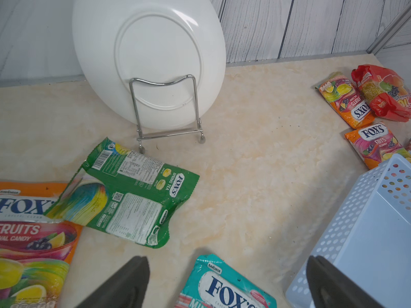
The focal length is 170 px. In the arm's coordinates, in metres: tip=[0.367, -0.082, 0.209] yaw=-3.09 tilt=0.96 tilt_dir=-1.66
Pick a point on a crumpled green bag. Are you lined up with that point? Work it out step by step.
Crumpled green bag: pixel (135, 186)
Going straight down, the gripper lands at: (198, 259)
Offset right in the image ≈ -0.105 m
Offset up in the image ≈ 0.096 m
Image right, in the arm's axes = (cos(yaw), sin(yaw)) = (cos(-3.09), sin(-3.09)) = (-0.999, -0.052)
Image up, in the arm's axes = (-sin(yaw), cos(yaw)) = (0.052, -0.999)
Move = offset right × image right + offset up × image up = -0.105 × (-0.999, -0.052) + 0.096 × (0.052, -0.999) = (0.110, -0.090) m
Goal = tip + move = (0.367, -0.082) + (0.110, -0.090) = (0.477, -0.172) m
Distance to move = √(0.110² + (-0.090)²) = 0.142 m
Lined up (within 0.02 m)? 0.142 ≥ 0.02, so no
